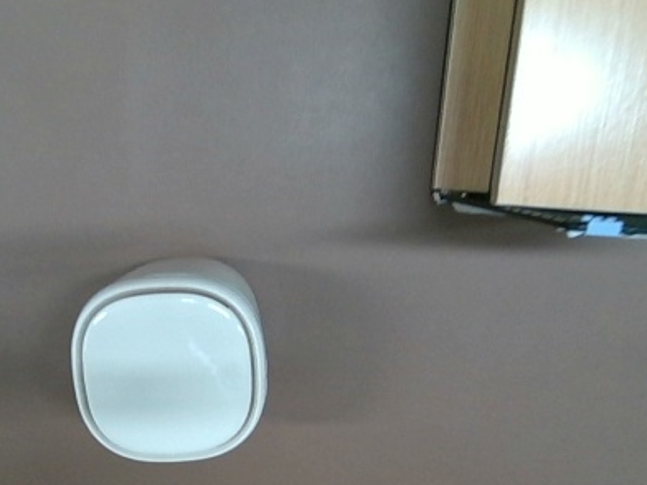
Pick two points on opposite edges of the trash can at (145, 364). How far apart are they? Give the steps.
Real size ≈ 13.4 cm
Edges: (71, 373), (265, 351)
Apparent size = sqrt((265 - 71)^2 + (373 - 351)^2) = 195 px
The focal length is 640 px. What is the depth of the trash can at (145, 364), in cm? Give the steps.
Distance = focal length * real size / apparent size = 640 * 13.4 / 195 = 44.0 cm
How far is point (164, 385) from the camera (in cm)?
43.8
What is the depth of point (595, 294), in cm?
55.6
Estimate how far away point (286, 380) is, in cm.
58.1
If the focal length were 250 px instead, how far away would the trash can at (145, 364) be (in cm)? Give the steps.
Distance = focal length * real size / apparent size = 250 * 13.4 / 195 = 17.2 cm
